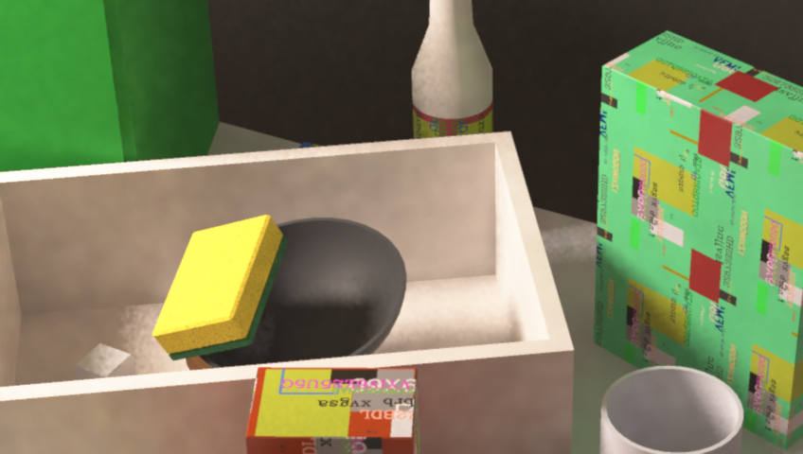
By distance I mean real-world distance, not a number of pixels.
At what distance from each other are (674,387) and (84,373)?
40.4 cm

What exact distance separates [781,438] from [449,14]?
38.3 centimetres

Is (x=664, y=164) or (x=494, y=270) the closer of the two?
(x=664, y=164)

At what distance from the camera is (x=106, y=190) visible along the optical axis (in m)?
1.376

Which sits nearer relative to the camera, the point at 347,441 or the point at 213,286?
the point at 347,441

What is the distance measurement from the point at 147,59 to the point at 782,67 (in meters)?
0.570

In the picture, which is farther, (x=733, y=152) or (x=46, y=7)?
(x=46, y=7)

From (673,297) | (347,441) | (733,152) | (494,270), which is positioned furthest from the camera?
(494,270)

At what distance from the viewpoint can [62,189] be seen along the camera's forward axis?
4.501ft

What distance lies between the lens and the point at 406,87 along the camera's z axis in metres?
1.871

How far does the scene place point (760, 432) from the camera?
1292 mm

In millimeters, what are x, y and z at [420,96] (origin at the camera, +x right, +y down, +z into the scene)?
(14, -97, 1428)

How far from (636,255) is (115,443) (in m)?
0.375

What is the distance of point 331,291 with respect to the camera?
1.349 m

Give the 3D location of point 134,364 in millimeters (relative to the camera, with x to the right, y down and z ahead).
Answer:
(-190, 98, 1376)

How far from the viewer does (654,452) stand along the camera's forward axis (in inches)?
45.68

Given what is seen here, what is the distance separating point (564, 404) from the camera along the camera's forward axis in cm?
120.8

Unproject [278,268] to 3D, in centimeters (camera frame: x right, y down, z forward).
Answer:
(-8.6, 2.9, 135.8)

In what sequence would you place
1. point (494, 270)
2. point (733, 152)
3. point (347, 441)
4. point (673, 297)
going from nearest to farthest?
point (347, 441)
point (733, 152)
point (673, 297)
point (494, 270)

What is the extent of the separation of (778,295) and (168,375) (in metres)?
0.387

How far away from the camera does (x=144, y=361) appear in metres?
1.378

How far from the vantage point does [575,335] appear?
1393mm

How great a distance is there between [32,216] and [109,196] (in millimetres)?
57
